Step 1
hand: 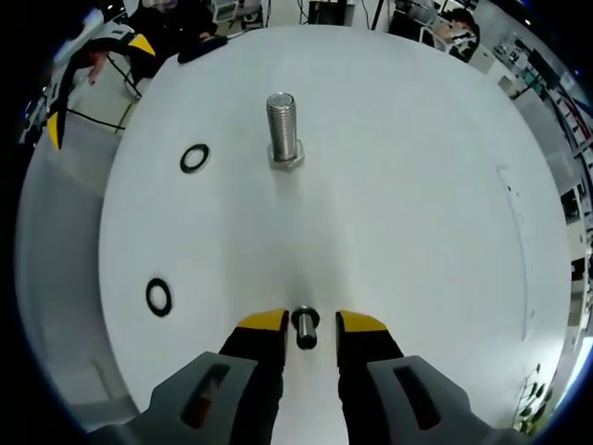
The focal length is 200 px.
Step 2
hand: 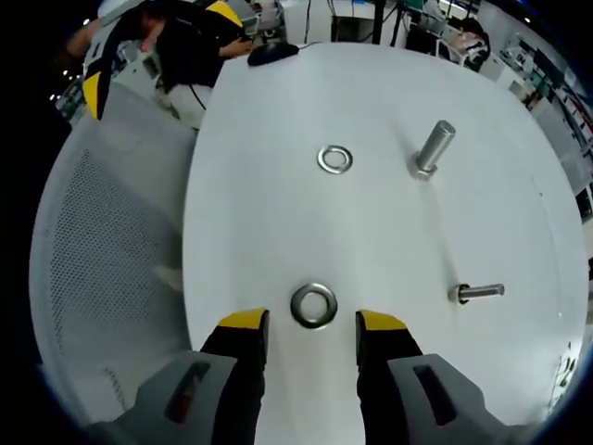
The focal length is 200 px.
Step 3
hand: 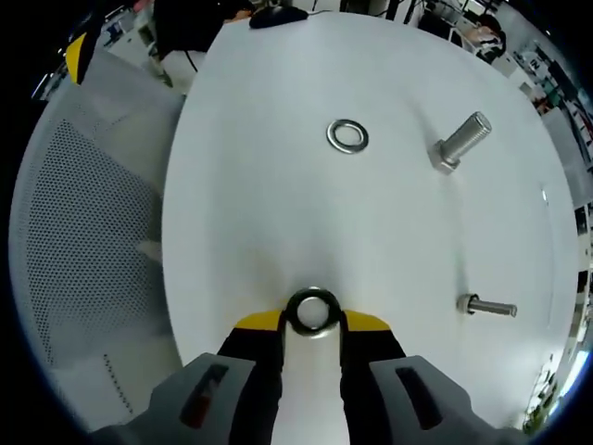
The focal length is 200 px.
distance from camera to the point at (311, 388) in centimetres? 10.4
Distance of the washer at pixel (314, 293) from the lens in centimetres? 11.7
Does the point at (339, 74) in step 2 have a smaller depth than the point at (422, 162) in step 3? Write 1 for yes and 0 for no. 0
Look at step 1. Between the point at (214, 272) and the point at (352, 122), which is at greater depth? point at (352, 122)
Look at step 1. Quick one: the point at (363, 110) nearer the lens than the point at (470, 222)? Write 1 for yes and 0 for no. 0
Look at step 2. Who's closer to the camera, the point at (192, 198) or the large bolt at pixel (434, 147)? large bolt at pixel (434, 147)
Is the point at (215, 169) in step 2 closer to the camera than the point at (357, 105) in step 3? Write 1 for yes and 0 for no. 0
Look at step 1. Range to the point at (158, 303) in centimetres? 13.1
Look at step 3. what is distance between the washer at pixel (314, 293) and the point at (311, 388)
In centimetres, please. 7.4
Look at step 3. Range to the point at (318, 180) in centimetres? 13.3
